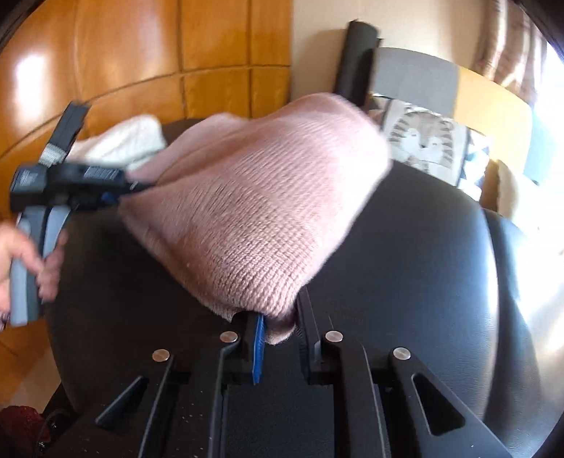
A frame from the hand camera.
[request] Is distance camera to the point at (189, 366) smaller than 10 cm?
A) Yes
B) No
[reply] A)
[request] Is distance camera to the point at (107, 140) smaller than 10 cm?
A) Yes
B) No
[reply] B)
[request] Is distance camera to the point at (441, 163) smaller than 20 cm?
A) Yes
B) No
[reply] B)
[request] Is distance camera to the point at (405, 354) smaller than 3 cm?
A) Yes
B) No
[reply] B)
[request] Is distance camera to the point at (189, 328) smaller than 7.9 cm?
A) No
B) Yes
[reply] A)
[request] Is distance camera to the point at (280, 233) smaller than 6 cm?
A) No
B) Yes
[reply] A)
